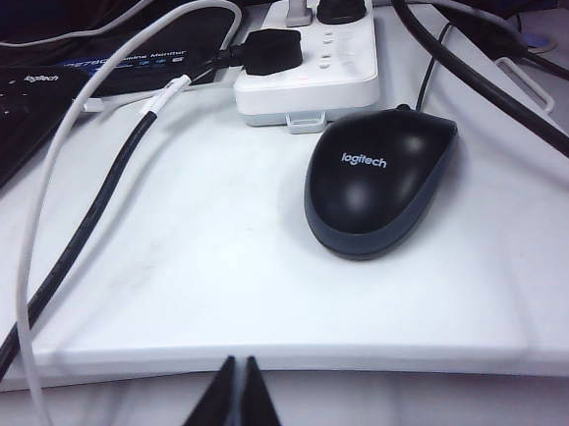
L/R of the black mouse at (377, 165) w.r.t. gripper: Right.
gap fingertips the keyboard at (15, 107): 28.2 cm.
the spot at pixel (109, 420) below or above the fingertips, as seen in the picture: Below.
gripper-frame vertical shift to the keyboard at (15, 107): Down: 2.9 cm.
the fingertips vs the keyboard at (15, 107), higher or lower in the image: Lower.
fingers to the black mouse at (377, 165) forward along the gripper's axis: 10.4 cm.
